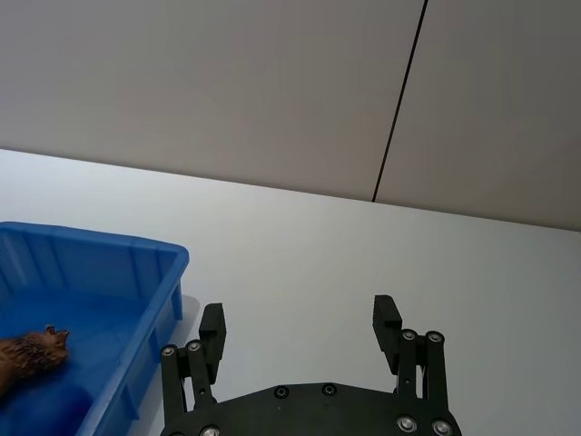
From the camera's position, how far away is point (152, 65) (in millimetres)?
484

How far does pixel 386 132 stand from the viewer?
49.9 centimetres

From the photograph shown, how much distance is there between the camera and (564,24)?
15.94 inches

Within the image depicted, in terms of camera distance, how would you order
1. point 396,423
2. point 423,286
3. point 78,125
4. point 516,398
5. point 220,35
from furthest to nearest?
point 78,125 > point 220,35 > point 423,286 > point 516,398 > point 396,423

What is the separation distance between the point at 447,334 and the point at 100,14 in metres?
0.56

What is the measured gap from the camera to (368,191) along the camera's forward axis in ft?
1.82

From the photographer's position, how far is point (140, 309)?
1.117 ft

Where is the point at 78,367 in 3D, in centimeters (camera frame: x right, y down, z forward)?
(-17.1, 12.1, 28.8)

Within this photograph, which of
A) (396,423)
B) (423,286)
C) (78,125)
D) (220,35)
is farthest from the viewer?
(78,125)

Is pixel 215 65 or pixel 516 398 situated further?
pixel 215 65

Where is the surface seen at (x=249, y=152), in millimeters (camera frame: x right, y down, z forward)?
(-60, -100, 541)

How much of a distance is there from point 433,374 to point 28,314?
1.139 ft

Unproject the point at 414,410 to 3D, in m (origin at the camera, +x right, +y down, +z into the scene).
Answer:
(0.038, 0.058, 0.106)

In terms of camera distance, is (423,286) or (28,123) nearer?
(423,286)

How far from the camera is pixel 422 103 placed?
471 millimetres

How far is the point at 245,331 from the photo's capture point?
1.110 feet

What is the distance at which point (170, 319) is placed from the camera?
31.7 centimetres

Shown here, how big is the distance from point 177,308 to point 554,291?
1.433ft

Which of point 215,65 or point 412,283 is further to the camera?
point 215,65

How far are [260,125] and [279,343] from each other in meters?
0.31

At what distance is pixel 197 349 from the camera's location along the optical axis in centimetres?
15.0

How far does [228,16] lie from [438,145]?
1.075ft

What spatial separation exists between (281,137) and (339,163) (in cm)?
9.4
